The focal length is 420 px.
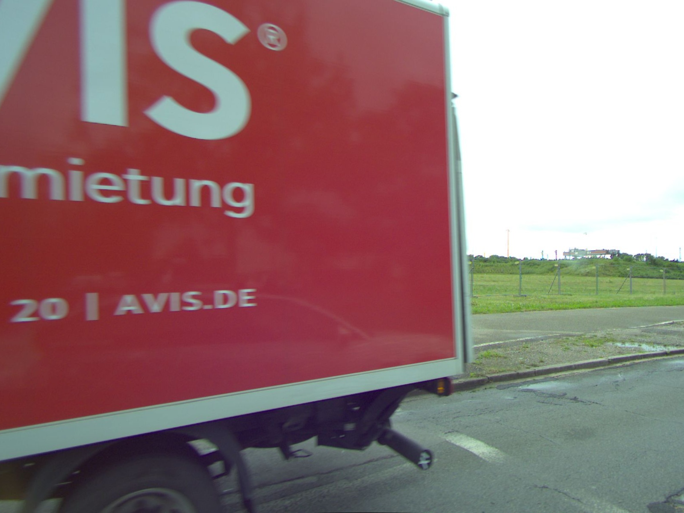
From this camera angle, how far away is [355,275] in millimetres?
2211

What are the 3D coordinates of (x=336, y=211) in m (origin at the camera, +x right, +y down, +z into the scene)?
(-0.03, -0.23, 2.19)

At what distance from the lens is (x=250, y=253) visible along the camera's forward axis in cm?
198

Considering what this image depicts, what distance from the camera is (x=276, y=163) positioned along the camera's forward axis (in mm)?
2059

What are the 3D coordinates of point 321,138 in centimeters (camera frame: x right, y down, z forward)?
(-10, -58, 216)

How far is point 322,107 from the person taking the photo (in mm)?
2179

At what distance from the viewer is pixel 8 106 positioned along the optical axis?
5.37 feet

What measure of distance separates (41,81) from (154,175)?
1.64ft

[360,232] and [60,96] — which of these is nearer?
[60,96]

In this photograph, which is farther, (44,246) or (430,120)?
(430,120)

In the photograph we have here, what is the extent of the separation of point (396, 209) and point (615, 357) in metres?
7.30

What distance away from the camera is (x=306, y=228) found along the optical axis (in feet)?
6.97

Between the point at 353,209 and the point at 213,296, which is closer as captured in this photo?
the point at 213,296

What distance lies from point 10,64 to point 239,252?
3.43ft

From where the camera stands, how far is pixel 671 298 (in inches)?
769

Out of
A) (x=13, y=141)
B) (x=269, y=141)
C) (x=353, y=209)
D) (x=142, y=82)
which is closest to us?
(x=13, y=141)

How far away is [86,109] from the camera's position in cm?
174

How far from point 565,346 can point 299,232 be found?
7751mm

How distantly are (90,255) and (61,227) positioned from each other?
144mm

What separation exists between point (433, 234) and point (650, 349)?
27.1 ft

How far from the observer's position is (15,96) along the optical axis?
1.65 m

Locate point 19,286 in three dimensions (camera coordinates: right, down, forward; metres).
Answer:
(-1.18, 0.11, 1.62)

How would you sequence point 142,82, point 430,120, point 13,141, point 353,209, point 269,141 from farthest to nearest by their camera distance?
point 430,120 → point 353,209 → point 269,141 → point 142,82 → point 13,141
